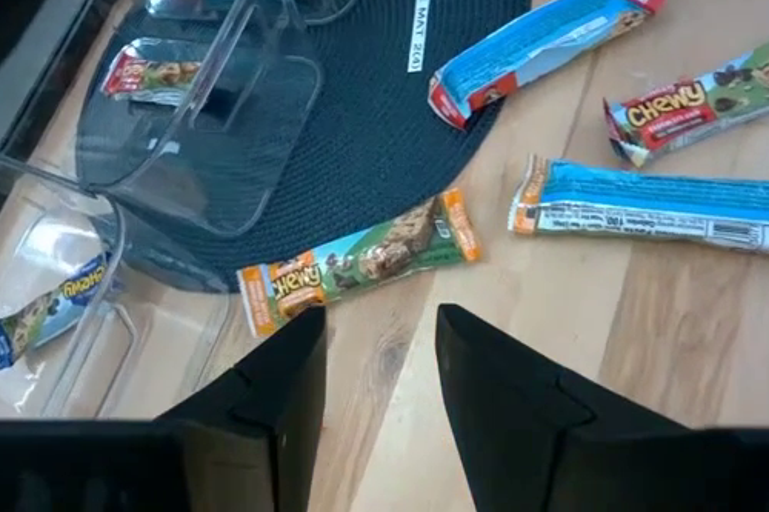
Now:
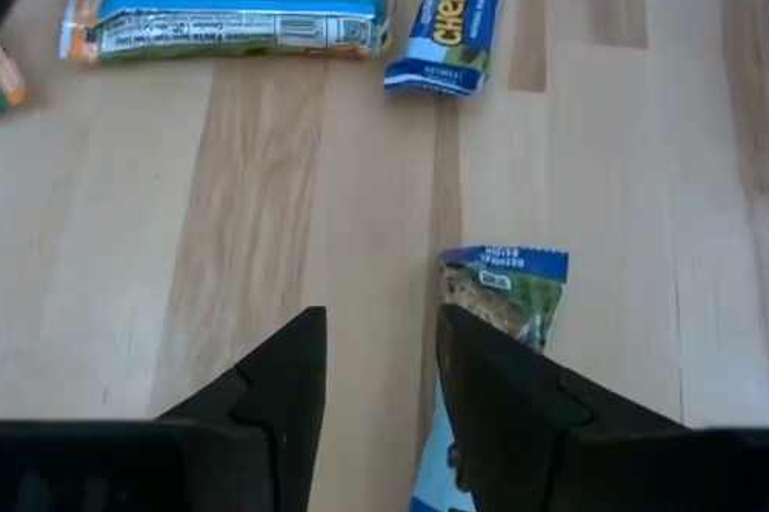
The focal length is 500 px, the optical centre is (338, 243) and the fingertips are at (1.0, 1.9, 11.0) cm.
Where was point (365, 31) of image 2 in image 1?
out of view
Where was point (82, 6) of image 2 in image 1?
[527, 190]
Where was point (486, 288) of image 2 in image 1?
out of view
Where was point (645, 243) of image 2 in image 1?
out of view
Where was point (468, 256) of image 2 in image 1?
out of view
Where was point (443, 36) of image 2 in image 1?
out of view
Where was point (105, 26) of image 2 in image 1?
[543, 208]
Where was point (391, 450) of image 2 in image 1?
out of view
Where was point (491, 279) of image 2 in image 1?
out of view
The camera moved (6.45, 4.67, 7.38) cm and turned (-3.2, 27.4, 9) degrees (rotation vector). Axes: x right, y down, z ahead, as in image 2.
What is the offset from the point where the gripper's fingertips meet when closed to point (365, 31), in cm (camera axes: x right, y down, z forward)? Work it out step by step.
Same point in image 1: out of view, so can't triangulate
Depth ≈ 19.2 cm
Right of the camera = (x − centre x) × depth / focal length = (365 − 338) × 19.2 / 500 = 1.0 cm
Down from the camera = (y − centre y) × depth / focal length = (31 − 243) × 19.2 / 500 = -8.1 cm
Offset = (right, down, depth) − fingertips = (1.0, -8.1, 19.2) − (1.0, 1.9, 11.0) = (0.0, -10.0, 8.2) cm
Would closing now pinch that exact spot? no
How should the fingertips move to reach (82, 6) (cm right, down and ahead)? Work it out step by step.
Same point in image 1: (527, 190)
Lens distortion: small
Corrected for the turn = (527, 190) rotated by (3.2, -27.4, -9) degrees = (268, 156)
Parallax in x = 268 − 82 = 186 px
Pixels from centre = 268 − 338 = -70 px
Depth = (focal length × move right − pixels from centre × move ahead) / parallax = (500 × 6.45 − (-70) × 7.38) / 186 = (3225 − (-516.6)) / 186 = 3741.6 / 186 = 20.1 cm
Right of the camera = (x − centre x) × depth / focal length = (82 − 338) × 20.1 / 500 = -10.3 cm
Down from the camera = (y − centre y) × depth / focal length = (6 − 243) × 20.1 / 500 = -9.5 cm
Offset = (right, down, depth) − fingertips = (-10.3, -9.5, 20.1) − (1.0, 1.9, 11.0) = (-11.3, -11.4, 9.1) cm
Would closing now pinch that exact spot? no
